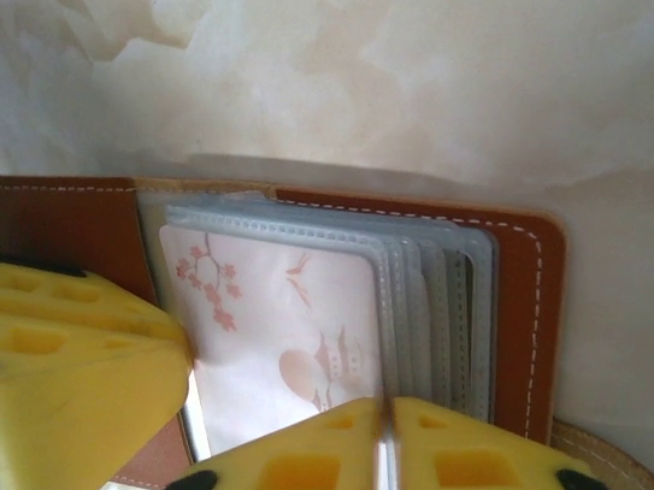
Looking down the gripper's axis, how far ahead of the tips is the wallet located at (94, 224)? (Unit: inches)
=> Roughly 1.6 in.
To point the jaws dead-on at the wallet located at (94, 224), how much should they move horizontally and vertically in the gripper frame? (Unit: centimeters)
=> You'd move 7.5 cm to the left and 2.4 cm up.
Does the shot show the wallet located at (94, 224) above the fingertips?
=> Yes.
